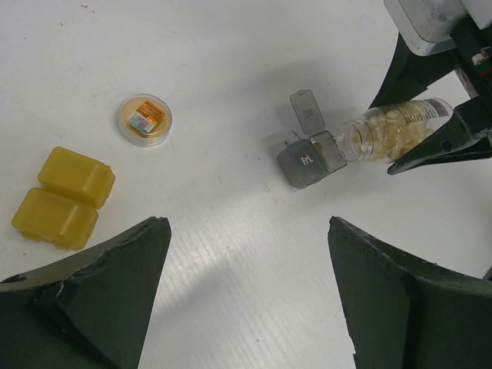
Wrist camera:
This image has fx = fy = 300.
Input: Is the amber-yellow container at 48,217 positioned to the left or right of the gripper in this frame?
Output: Left.
Input: Is the round bottle cap positioned to the left or right of the gripper in this frame?
Output: Left.
Input: How far forward of the tool tip is the round bottle cap, along the tool axis?
Output: 103 mm.
Input: How far must you still advance to be level with the amber-yellow container at 48,217?
Output: 15 mm.
